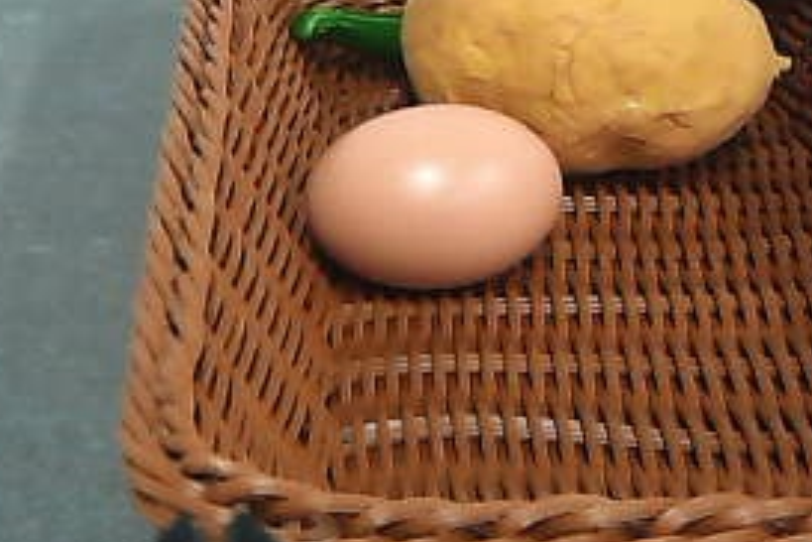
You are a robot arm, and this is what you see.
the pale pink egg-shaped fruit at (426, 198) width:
5.9 cm
